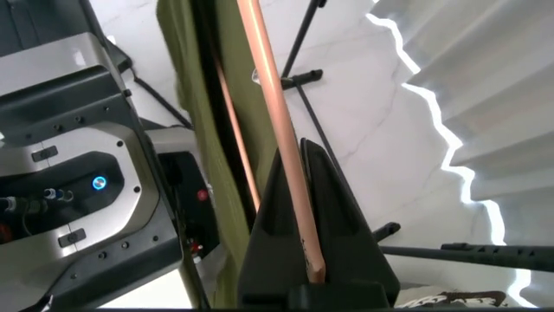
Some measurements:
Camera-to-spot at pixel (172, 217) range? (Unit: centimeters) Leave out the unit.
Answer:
33.4
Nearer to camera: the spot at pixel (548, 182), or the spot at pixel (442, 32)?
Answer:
spot at pixel (548, 182)
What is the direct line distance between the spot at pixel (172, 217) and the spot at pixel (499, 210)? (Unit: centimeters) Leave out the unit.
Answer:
137.7
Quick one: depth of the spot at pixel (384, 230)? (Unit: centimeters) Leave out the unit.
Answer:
107.8
